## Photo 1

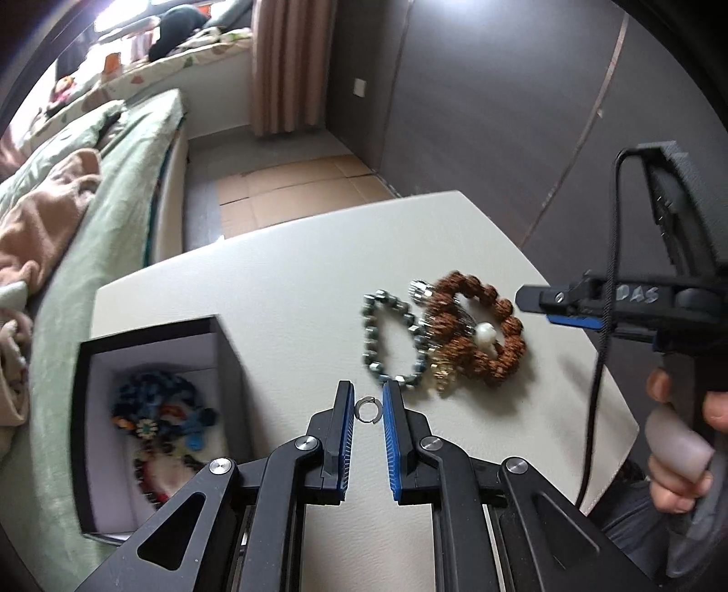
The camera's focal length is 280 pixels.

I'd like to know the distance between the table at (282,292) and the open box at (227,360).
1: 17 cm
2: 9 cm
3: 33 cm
2
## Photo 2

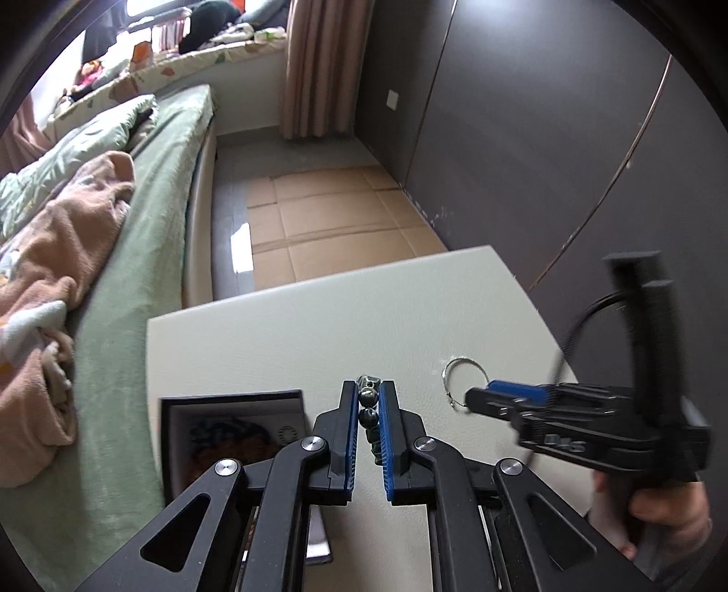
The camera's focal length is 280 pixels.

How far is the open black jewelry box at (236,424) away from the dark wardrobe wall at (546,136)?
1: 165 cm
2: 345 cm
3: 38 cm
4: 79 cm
4
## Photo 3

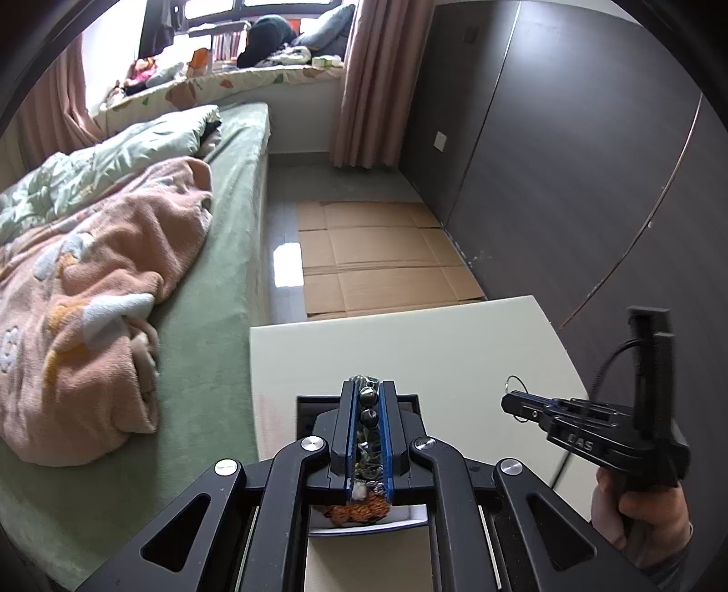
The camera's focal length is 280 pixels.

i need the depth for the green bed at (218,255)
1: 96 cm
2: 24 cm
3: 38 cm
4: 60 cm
3
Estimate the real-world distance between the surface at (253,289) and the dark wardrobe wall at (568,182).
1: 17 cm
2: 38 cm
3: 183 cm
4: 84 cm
4
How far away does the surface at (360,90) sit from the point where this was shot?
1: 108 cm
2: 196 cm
1
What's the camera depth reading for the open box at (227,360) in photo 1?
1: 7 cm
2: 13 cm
2
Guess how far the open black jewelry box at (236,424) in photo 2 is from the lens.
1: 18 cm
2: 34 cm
1
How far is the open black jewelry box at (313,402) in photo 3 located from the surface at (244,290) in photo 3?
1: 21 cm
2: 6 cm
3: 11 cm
1
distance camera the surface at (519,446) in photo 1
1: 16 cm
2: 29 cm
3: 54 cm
1
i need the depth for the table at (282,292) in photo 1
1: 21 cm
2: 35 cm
1
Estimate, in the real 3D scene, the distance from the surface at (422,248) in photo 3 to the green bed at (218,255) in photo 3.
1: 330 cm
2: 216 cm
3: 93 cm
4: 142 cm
3
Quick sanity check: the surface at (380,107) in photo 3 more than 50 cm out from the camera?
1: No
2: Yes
2
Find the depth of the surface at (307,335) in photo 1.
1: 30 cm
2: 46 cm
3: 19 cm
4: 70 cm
3
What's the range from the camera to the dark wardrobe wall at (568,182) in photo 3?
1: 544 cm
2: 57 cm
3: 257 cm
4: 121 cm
2
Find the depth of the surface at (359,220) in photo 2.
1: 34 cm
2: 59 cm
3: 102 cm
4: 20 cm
3
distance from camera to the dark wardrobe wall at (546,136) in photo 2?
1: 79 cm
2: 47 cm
2
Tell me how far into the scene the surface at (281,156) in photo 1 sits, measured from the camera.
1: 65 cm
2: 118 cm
2
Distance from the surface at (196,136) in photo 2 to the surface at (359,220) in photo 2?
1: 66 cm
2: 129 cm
1
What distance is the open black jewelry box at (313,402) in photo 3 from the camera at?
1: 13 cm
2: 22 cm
2
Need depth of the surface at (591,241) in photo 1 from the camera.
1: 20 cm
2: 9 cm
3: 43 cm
3
